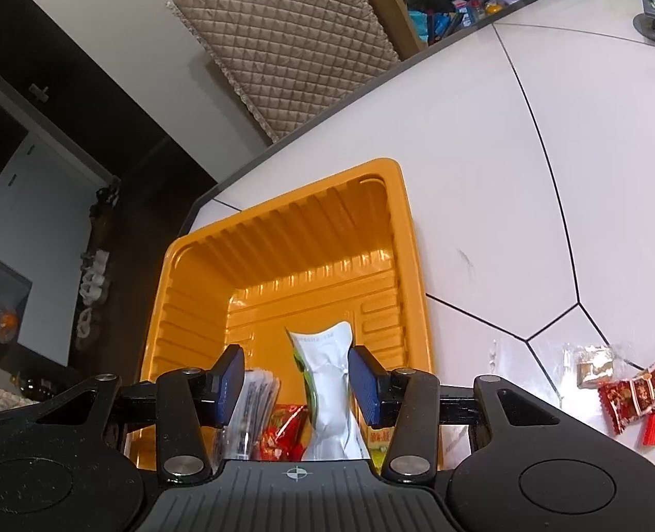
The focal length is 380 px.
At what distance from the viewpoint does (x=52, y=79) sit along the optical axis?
1.980 meters

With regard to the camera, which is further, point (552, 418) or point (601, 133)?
point (601, 133)

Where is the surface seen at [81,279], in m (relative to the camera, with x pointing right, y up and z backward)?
(-1.514, -0.086, -2.032)

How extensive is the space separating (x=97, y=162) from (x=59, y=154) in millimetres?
347

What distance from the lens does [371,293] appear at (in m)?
0.289

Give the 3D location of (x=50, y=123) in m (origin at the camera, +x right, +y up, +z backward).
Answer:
(-2.056, 1.073, -2.192)

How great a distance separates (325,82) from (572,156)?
839mm

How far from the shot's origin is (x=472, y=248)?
271 mm

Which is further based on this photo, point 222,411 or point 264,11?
point 264,11

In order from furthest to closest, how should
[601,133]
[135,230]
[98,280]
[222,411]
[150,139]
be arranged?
[150,139]
[135,230]
[98,280]
[601,133]
[222,411]

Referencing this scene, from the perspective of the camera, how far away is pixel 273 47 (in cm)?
86.4

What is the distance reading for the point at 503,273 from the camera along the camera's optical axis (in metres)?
0.249

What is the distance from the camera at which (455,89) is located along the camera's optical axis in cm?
36.6

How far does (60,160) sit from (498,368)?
9.885ft

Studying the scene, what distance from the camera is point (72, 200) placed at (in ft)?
7.383

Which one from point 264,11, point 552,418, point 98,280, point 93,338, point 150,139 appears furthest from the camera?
point 150,139

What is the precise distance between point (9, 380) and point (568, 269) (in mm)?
2345

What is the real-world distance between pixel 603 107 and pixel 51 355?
87.67 inches

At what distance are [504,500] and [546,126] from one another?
0.335 m

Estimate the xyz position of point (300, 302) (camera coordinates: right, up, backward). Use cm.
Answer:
(-2.2, -3.0, -31.7)

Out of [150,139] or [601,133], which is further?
[150,139]

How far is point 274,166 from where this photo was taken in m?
0.441

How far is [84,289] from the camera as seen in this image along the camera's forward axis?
1945mm
